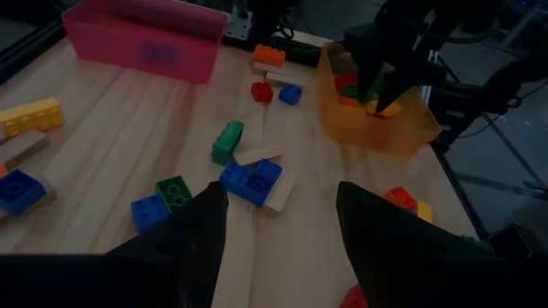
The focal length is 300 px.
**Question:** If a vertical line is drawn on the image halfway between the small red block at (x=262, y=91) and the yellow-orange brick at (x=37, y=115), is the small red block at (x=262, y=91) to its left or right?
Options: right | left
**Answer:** right

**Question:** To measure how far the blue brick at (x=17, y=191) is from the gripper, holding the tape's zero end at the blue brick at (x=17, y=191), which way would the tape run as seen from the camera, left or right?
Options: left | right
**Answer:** right

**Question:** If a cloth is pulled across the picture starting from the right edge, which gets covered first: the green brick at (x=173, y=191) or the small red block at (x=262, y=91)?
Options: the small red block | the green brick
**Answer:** the small red block

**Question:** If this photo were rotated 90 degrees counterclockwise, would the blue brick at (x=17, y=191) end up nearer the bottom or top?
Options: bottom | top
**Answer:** bottom

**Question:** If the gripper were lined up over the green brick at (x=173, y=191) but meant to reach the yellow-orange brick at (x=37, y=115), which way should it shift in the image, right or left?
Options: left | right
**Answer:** left

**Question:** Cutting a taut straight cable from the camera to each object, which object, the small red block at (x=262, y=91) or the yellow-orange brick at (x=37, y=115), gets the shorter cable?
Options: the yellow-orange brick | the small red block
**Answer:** the yellow-orange brick

